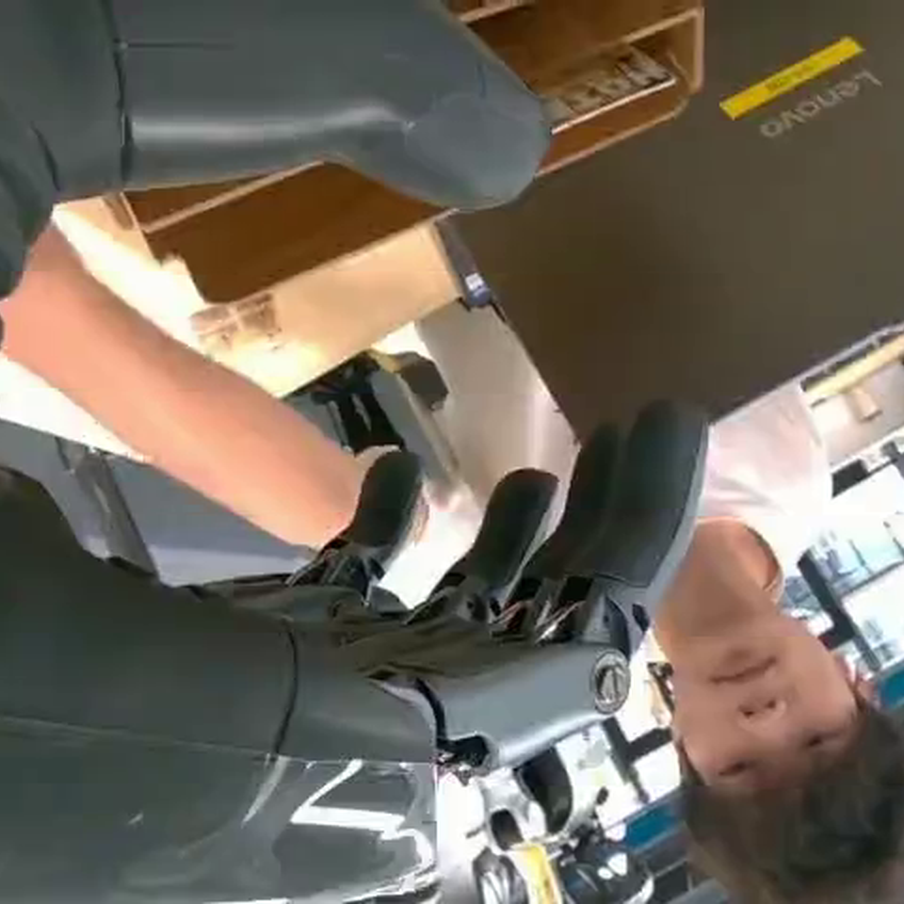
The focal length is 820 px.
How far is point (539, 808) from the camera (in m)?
1.909
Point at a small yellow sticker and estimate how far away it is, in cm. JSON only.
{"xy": [829, 57], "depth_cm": 39.6}
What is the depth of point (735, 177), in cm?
37.4
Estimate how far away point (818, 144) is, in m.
0.373
